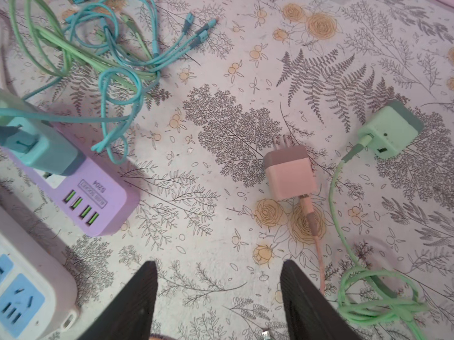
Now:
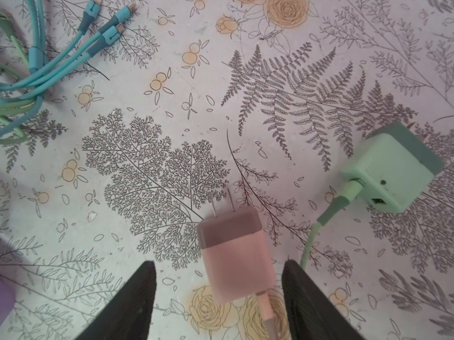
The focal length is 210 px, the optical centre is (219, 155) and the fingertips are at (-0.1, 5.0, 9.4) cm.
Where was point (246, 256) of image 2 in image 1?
[298, 172]
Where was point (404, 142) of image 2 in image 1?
[400, 112]
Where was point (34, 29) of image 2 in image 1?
[153, 28]
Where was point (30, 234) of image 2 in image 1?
[149, 159]
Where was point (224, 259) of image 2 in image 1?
[283, 172]
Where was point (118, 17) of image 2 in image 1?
[209, 24]
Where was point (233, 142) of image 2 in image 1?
[284, 110]
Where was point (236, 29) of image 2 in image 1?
[286, 37]
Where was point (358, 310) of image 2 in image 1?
[367, 220]
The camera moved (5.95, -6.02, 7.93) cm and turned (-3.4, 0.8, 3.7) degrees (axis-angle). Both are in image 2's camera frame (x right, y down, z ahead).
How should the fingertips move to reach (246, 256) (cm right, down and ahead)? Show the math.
Same point in image 1: (298, 172)
Lens distortion: small
Corrected for the turn = (298, 172) rotated by (3.4, -0.8, -3.7) degrees = (295, 154)
Shift in y = 154 - 256 = -102 px
Pixels from centre = 154 - 155 = -1 px
Depth = (focal length × move down - pixels from centre × move ahead) / shift = (210 × (-6.02) - (-1) × 7.93) / (-102) = (-1264.2 - (-7.93)) / (-102) = -1256.27 / (-102) = 12.3 cm
Right of the camera ≈ 1.6 cm
Down from the camera ≈ 5.6 cm
From the fingertips = (right, down, depth) - fingertips = (1.6, 5.6, 12.3) - (-0.1, 5.0, 9.4) = (1.7, 0.6, 2.9) cm
Would closing now pinch that exact spot? no
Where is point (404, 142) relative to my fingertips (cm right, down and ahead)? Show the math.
Same point in image 1: (400, 112)
Lens distortion: small
Corrected for the turn = (400, 112) rotated by (3.4, -0.8, -3.7) degrees = (394, 88)
Shift in y = 88 - 142 = -54 px
Pixels from centre = 88 - 155 = -67 px
Depth = (focal length × move down - pixels from centre × move ahead) / shift = (210 × (-6.02) - (-67) × 7.93) / (-54) = (-1264.2 - (-531.31)) / (-54) = -732.89 / (-54) = 13.6 cm
Right of the camera ≈ 12.1 cm
Down from the camera ≈ -0.7 cm
From the fingertips = (right, down, depth) - fingertips = (12.1, -0.7, 13.6) - (-0.1, 5.0, 9.4) = (12.2, -5.7, 4.2) cm
Would closing now pinch that exact spot? no
